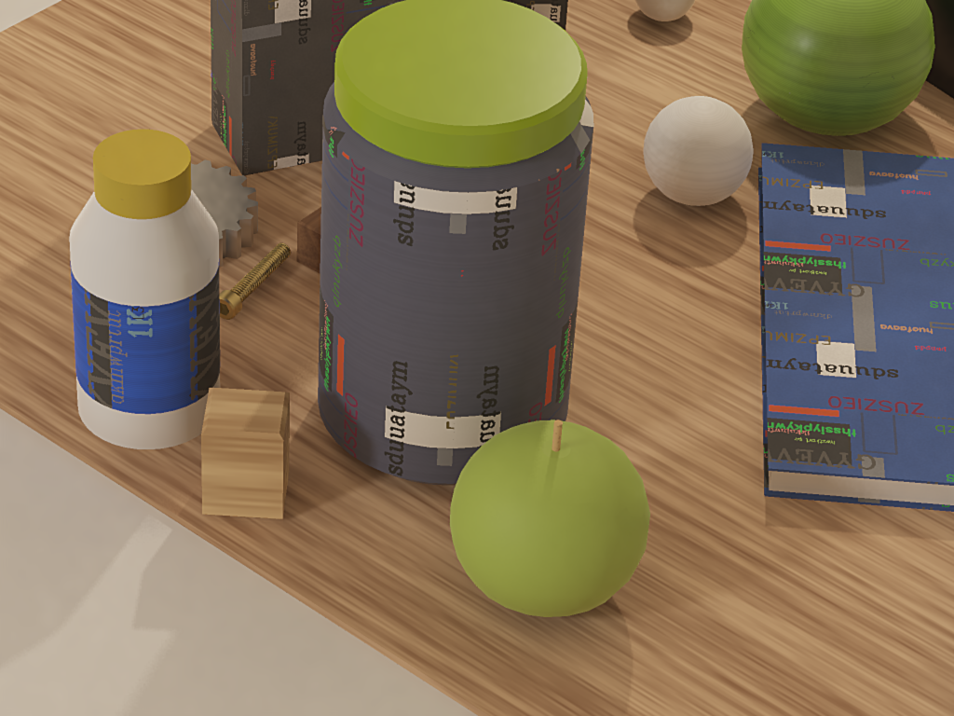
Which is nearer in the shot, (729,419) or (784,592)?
(784,592)

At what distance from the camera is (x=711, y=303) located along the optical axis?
994 mm

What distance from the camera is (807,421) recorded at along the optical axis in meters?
0.927

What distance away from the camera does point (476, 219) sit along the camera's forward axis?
2.752 ft

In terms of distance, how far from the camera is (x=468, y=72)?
84.6cm

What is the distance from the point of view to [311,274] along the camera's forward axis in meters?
0.995

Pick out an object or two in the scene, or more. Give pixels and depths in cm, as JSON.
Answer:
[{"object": "bottle", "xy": [144, 295], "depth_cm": 87.9}, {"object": "ball", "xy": [698, 150], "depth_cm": 101.1}]

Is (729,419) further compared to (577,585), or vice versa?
(729,419)

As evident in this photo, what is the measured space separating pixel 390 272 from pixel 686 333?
0.159 metres

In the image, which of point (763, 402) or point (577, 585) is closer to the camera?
point (577, 585)

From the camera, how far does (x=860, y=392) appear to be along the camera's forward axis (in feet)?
3.085

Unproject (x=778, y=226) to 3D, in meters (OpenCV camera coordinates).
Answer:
(0.107, -0.047, 1.011)

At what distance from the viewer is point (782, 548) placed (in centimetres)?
89.6

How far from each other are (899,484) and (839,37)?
199 mm

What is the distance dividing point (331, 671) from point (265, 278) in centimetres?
18.6

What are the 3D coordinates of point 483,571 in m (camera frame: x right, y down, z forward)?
(0.002, 0.064, 0.843)

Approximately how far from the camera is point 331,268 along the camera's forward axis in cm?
87.9

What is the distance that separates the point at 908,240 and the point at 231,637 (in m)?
0.301
